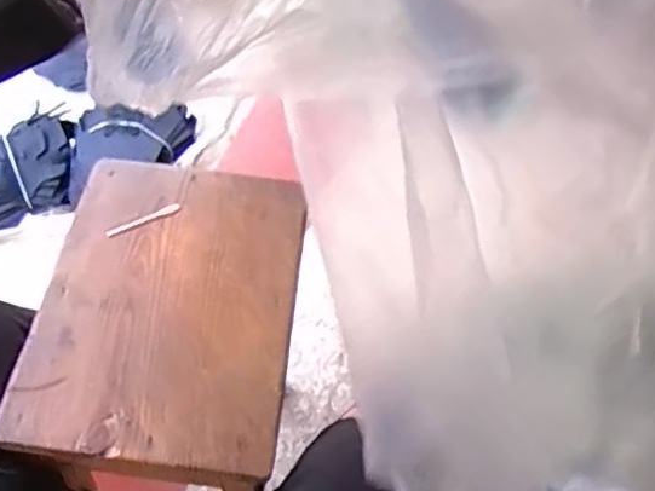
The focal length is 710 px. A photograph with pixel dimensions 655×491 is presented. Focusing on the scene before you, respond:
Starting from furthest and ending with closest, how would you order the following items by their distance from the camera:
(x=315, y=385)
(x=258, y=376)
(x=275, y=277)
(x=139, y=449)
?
(x=315, y=385) → (x=275, y=277) → (x=258, y=376) → (x=139, y=449)

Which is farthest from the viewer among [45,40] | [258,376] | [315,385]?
[315,385]

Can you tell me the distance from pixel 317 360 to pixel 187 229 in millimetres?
444

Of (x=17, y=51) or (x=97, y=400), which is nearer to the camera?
(x=17, y=51)

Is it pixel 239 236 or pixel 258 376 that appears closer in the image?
pixel 258 376

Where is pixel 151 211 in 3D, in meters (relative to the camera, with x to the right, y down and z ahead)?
(-0.175, -0.034, 0.695)

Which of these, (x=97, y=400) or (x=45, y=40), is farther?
(x=97, y=400)

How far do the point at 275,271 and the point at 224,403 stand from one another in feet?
0.485

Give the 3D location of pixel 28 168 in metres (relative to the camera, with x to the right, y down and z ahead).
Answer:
(-0.563, -0.145, 1.305)

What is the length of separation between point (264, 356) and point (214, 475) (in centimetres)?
11.4

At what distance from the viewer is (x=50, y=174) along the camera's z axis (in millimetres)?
1289

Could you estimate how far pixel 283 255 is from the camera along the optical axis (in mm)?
683

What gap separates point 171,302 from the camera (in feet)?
2.078

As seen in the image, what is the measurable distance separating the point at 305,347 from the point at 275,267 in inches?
16.99

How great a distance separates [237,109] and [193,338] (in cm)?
81.1

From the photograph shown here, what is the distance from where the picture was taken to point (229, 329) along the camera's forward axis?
2.041ft

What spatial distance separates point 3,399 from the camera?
1.825ft

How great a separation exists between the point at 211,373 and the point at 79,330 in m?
0.127

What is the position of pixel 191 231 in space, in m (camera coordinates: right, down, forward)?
(-0.134, -0.013, 0.687)

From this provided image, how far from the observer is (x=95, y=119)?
1297mm

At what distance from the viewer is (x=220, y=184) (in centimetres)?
72.9

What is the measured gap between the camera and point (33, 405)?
558 mm

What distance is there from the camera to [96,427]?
0.547 meters
